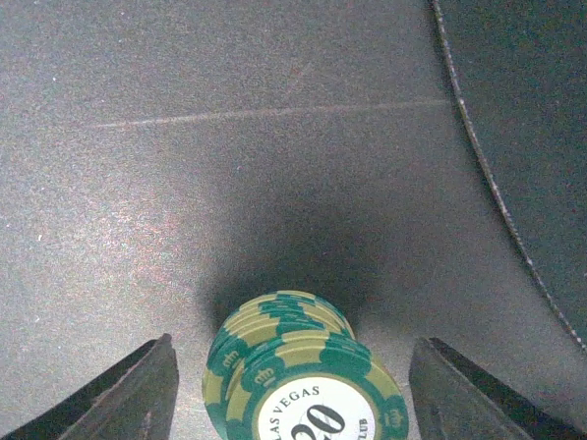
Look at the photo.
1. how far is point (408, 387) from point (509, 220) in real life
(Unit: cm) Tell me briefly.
Approximately 6 cm.
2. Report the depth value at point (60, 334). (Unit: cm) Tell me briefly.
The camera is 11 cm from point (60, 334).
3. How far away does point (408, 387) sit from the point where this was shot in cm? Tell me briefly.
The depth is 11 cm.
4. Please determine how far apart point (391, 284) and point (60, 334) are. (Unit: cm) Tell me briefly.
It's about 10 cm.
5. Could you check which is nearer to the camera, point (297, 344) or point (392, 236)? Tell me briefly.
Pretty sure it's point (297, 344).
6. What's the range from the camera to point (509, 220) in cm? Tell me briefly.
Roughly 10 cm from the viewpoint.
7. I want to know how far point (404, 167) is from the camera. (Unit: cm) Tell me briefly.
I'd estimate 10 cm.
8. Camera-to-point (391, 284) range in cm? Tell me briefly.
The camera is 11 cm from point (391, 284).
